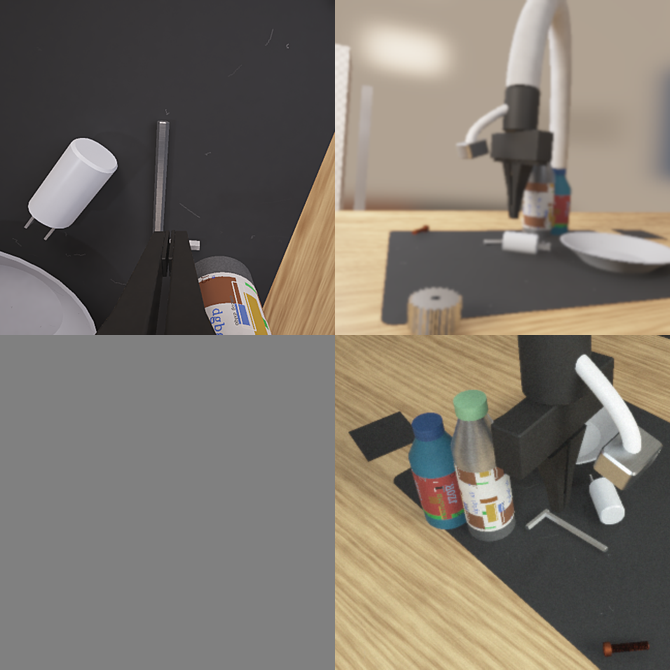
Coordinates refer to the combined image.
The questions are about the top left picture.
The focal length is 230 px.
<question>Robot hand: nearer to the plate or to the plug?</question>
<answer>the plug</answer>
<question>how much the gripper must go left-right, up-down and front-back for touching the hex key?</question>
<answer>0.7 cm left; 1.8 cm up; 3.0 cm forward</answer>
